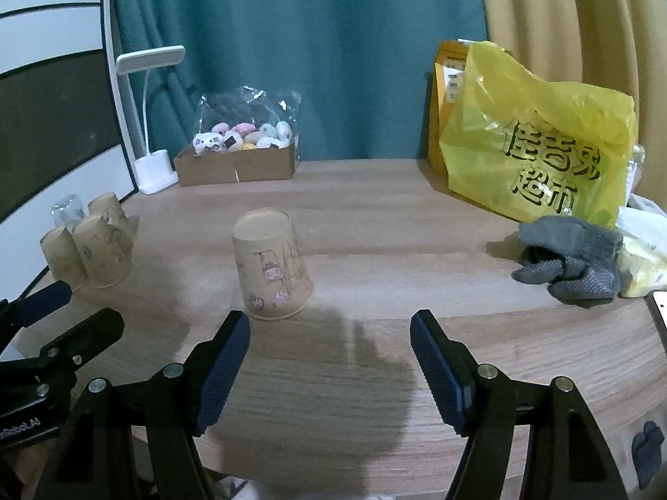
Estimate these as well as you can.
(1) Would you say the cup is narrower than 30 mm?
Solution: No
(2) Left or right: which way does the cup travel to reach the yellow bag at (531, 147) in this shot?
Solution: Right
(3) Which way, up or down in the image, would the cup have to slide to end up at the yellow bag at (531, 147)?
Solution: Up
